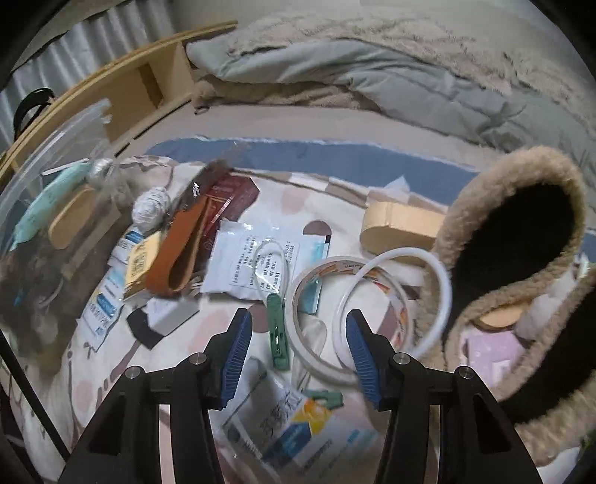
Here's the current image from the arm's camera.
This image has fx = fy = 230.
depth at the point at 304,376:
14.2cm
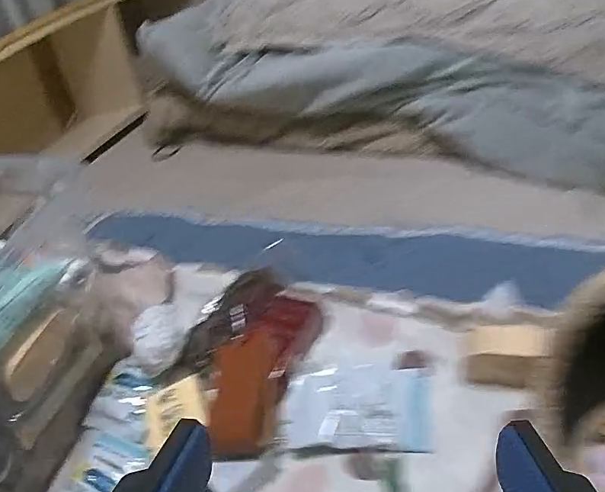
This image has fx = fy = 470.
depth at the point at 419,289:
40.4cm
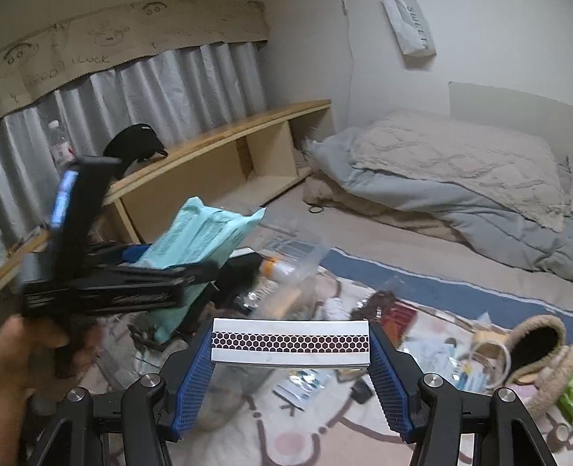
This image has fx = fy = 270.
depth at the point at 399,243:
71.2cm
